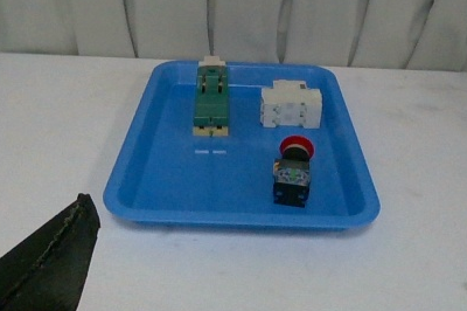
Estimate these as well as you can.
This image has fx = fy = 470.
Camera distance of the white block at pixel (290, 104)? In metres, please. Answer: 0.587
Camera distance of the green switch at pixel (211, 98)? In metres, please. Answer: 0.596
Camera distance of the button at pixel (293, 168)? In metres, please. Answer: 0.477
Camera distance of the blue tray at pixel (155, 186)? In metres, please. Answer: 0.500
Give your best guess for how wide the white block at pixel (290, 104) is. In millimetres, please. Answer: 76
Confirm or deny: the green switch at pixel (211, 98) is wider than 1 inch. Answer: yes
